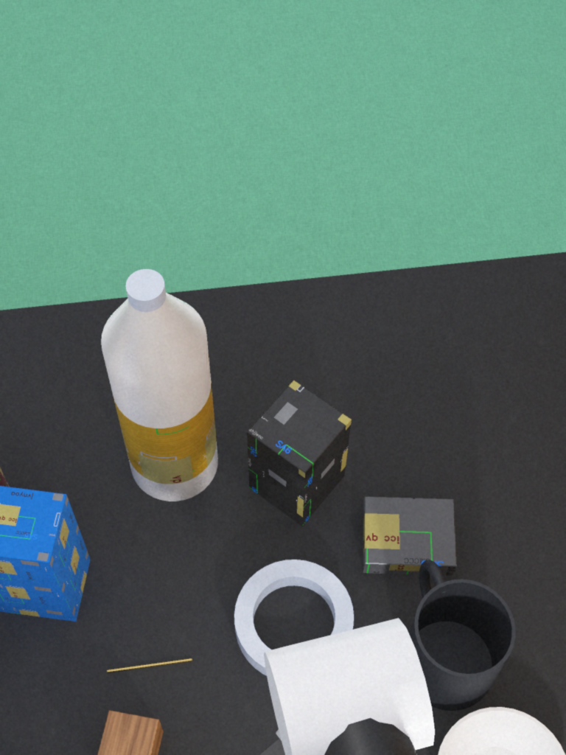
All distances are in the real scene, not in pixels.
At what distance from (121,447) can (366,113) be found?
4.312 feet

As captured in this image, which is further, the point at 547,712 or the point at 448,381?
the point at 448,381

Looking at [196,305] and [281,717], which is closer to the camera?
[281,717]

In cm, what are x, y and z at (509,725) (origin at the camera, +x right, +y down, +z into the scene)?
(20.0, 30.6, 102.3)

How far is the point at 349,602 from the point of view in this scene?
1.074 meters

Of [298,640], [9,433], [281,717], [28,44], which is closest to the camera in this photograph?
[281,717]

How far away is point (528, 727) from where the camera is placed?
101.7 centimetres

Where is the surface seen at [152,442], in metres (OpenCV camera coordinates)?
(-0.117, 0.058, 1.041)

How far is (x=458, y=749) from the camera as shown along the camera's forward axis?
101.8 centimetres

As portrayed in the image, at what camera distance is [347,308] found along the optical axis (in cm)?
126.7

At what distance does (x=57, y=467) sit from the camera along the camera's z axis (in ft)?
3.830

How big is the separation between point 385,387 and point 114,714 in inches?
17.10

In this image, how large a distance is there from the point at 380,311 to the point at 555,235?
0.994 m

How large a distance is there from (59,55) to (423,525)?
1.609 metres

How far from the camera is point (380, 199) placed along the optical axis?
2.195 m

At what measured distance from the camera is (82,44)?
239.3 centimetres

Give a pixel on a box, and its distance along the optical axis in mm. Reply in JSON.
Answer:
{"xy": [298, 452], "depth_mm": 1042}

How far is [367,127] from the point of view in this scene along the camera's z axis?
2285mm
